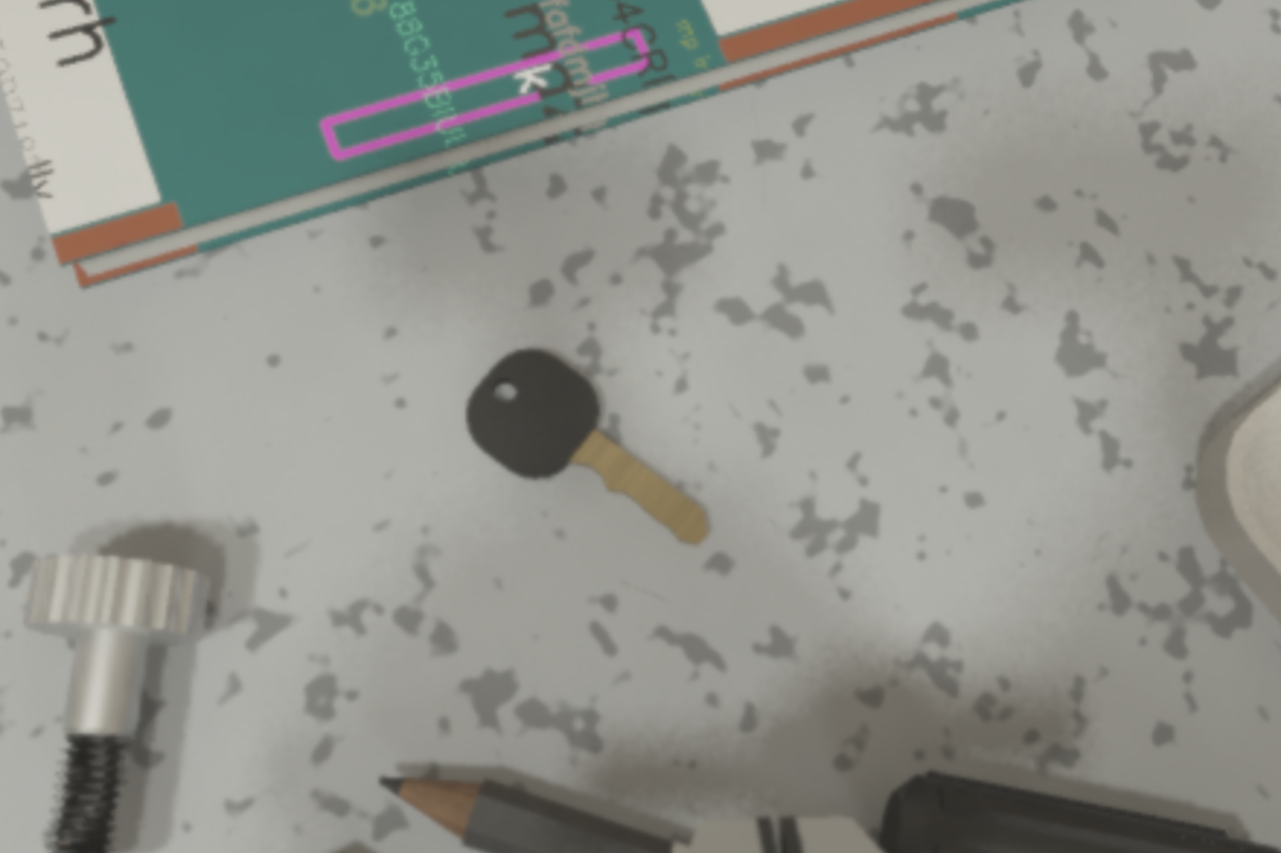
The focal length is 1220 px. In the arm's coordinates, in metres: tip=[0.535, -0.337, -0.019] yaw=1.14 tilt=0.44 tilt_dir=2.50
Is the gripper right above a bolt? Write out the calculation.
Bolt: at (103, 682)
Where the gripper would land: (737, 830)
Error right in the image ≈ -0.092 m
Error up in the image ≈ 0.021 m
Image right, in the arm's axes = (cos(yaw), sin(yaw)) = (cos(1.14), sin(1.14)) = (0.418, 0.909)
Image up, in the arm's axes = (-sin(yaw), cos(yaw)) = (-0.909, 0.418)
Move = error right × image right + error up × image up = -0.092 × (0.418, 0.909) + 0.021 × (-0.909, 0.418) = (-0.058, -0.075) m
Target = tip + move = (0.535, -0.337) + (-0.058, -0.075) = (0.477, -0.412) m
Length of the move = √((-0.058)² + (-0.075)²) = 0.095 m
Lined up (within 0.02 m)? 0.095 ≥ 0.02, so no
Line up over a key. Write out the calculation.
Key: at (566, 435)
Where the gripper would land: (737, 830)
Error right in the image ≈ -0.028 m
Error up in the image ≈ 0.063 m
Image right, in the arm's axes = (cos(yaw), sin(yaw)) = (cos(1.14), sin(1.14)) = (0.418, 0.909)
Image up, in the arm's axes = (-sin(yaw), cos(yaw)) = (-0.909, 0.418)
Move = error right × image right + error up × image up = -0.028 × (0.418, 0.909) + 0.063 × (-0.909, 0.418) = (-0.069, 0.001) m
Target = tip + move = (0.535, -0.337) + (-0.069, 0.001) = (0.466, -0.336) m
Length of the move = √((-0.069)² + 0.001²) = 0.069 m
Lined up before moving (within 0.02 m)? 0.069 ≥ 0.02, so no
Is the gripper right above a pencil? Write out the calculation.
Pencil: at (551, 839)
Where the gripper would land: (737, 830)
Error right in the image ≈ -0.029 m
Error up in the image ≈ -0.001 m
Image right, in the arm's axes = (cos(yaw), sin(yaw)) = (cos(1.14), sin(1.14)) = (0.418, 0.909)
Image up, in the arm's axes = (-sin(yaw), cos(yaw)) = (-0.909, 0.418)
Move = error right × image right + error up × image up = -0.029 × (0.418, 0.909) + (-0.001) × (-0.909, 0.418) = (-0.011, -0.027) m
Target = tip + move = (0.535, -0.337) + (-0.011, -0.027) = (0.524, -0.364) m
Length of the move = √((-0.011)² + (-0.027)²) = 0.029 m
Lined up (within 0.02 m)? 0.029 ≥ 0.02, so no
